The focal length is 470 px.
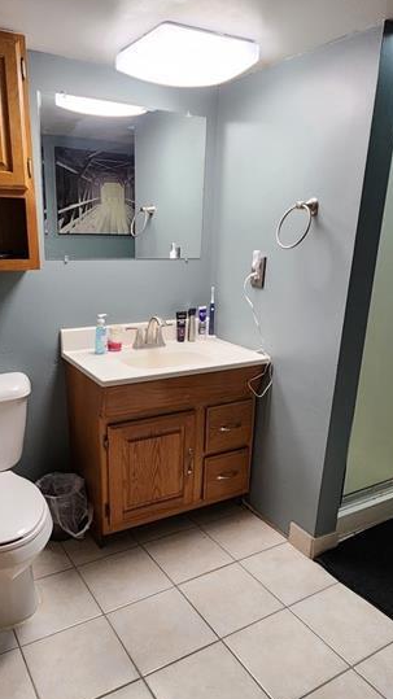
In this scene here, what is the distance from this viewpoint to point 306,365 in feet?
6.64

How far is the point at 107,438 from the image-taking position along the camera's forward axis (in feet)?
6.24

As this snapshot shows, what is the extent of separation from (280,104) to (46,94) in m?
0.97

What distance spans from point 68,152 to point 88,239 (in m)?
0.37

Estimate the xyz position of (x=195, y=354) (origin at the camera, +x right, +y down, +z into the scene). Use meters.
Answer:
(-0.01, 0.03, 2.32)

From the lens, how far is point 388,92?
172 centimetres

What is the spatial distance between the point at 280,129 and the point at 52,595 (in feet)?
6.93

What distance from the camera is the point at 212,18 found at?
1.64 meters

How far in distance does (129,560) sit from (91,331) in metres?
1.06

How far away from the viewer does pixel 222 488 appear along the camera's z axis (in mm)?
2298

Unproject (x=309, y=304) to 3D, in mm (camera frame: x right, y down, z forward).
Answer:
(460, -181, 1993)

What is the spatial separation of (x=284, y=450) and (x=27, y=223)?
4.83 feet

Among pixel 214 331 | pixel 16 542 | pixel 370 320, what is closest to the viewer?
pixel 16 542

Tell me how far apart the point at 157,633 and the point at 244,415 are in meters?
1.02

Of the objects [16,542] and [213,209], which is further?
[213,209]

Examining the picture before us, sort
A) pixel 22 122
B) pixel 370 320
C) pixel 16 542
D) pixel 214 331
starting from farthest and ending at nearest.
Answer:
pixel 214 331 > pixel 370 320 > pixel 22 122 > pixel 16 542

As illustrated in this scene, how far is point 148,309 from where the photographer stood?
2.42 metres

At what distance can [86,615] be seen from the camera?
167 cm

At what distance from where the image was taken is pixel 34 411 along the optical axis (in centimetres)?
219

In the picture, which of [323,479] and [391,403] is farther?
[391,403]

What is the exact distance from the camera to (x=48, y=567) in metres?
1.93

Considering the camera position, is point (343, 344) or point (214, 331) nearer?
point (343, 344)

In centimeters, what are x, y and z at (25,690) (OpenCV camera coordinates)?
(-53, 106, 137)
